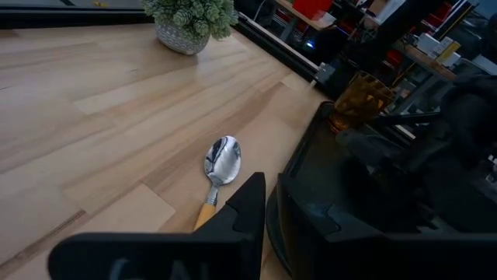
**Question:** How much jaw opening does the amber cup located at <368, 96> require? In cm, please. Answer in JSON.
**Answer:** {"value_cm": 7.4}

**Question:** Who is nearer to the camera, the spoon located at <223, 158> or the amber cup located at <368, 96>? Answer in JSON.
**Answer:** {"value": "spoon"}

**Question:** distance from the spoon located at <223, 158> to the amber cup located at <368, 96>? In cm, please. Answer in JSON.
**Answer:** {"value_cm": 31.9}

